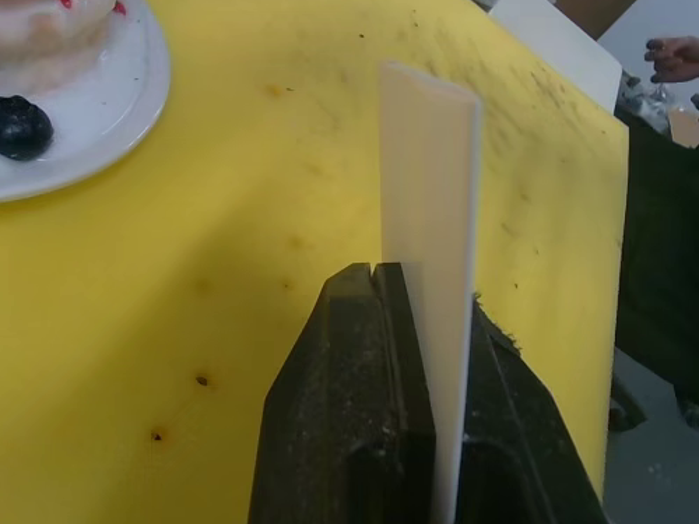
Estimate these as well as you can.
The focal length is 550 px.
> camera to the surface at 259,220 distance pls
15.5 cm
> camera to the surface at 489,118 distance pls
27.4 cm
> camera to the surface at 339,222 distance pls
17.2 cm
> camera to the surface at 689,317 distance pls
86.3 cm
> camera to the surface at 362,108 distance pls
21.7 cm
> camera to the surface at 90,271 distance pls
12.0 cm
